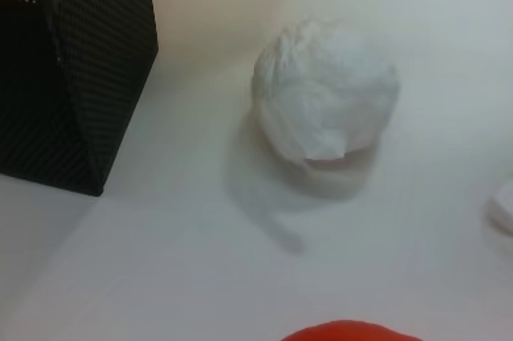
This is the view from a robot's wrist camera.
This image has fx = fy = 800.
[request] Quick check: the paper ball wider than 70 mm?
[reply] no
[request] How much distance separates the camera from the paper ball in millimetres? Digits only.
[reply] 272
